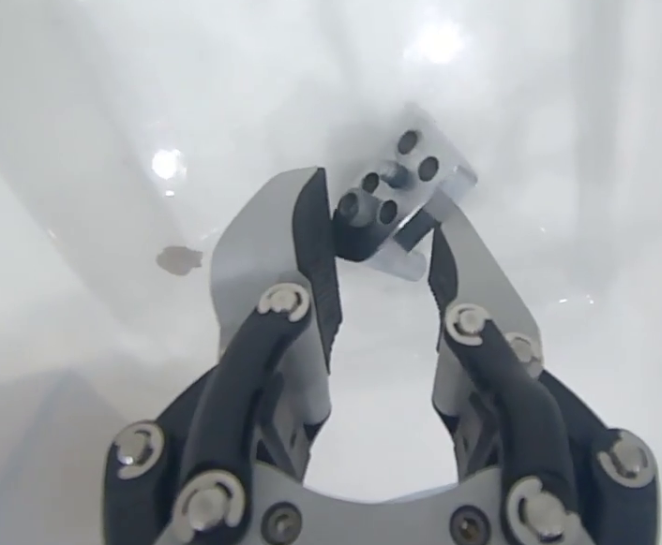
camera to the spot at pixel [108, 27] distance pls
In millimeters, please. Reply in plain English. Roughly 114 mm.
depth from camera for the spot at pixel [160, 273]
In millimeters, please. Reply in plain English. Somewhere near 160 mm.
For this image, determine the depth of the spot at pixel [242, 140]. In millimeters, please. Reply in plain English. Roughly 134 mm.
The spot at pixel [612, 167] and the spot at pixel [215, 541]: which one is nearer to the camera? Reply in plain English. The closer one is the spot at pixel [215, 541].
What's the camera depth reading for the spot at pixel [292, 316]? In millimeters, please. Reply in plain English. Around 95 mm.
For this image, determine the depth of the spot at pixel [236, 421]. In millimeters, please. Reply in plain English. Around 78 mm.
